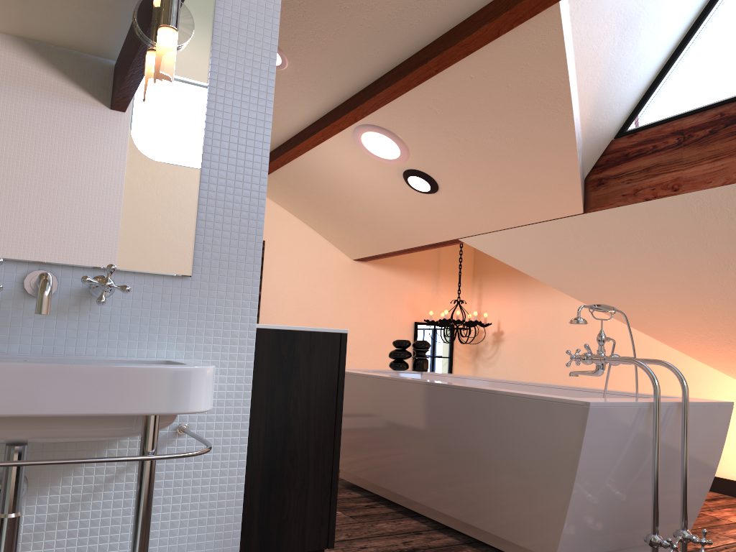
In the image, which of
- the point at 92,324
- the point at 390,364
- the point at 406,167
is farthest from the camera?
the point at 390,364

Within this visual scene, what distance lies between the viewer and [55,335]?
1318 millimetres

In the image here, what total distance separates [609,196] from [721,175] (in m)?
0.58

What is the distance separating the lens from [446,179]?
3728 millimetres

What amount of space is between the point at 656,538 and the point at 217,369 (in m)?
1.64

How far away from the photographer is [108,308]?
137 centimetres

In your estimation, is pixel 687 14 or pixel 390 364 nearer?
pixel 687 14

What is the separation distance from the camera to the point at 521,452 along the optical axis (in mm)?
2359

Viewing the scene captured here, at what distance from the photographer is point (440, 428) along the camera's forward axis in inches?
110

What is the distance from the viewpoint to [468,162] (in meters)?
3.48

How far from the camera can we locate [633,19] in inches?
108

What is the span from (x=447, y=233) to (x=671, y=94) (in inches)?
64.8

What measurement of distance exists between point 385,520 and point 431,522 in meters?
0.22

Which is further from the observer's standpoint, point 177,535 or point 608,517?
point 608,517

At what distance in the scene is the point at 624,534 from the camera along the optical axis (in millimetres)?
2370

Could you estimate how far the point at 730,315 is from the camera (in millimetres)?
3036

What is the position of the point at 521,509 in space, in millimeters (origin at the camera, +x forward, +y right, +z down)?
(2366, 570, 772)

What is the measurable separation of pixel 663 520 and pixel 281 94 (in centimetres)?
289

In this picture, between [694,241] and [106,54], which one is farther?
[694,241]

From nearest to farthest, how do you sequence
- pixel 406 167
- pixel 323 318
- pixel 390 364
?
pixel 406 167 → pixel 390 364 → pixel 323 318

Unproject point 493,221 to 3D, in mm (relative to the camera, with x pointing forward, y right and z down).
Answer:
(3870, 762, -489)

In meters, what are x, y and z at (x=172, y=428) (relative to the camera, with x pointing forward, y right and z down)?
(1.43, -0.44, 0.29)

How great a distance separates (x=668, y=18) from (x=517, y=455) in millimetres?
2054
